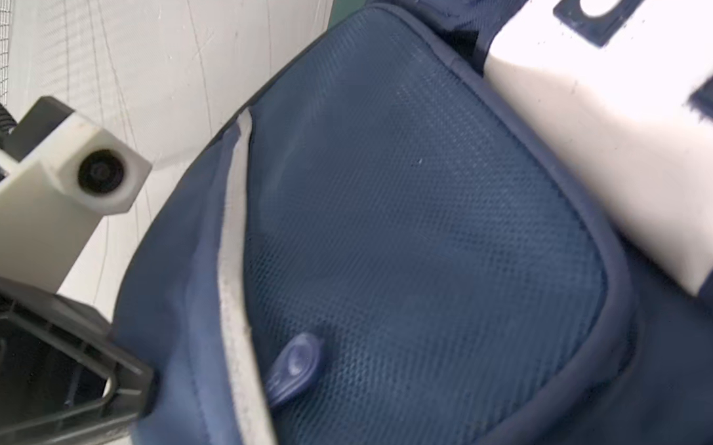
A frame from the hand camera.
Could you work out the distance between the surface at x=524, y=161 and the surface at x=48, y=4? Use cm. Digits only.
62.7
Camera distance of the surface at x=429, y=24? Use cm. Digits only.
20.3
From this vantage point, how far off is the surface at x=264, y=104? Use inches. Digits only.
9.6
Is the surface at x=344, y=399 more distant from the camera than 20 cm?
no
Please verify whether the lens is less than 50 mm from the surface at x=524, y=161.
no
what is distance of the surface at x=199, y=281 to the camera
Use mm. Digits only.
179
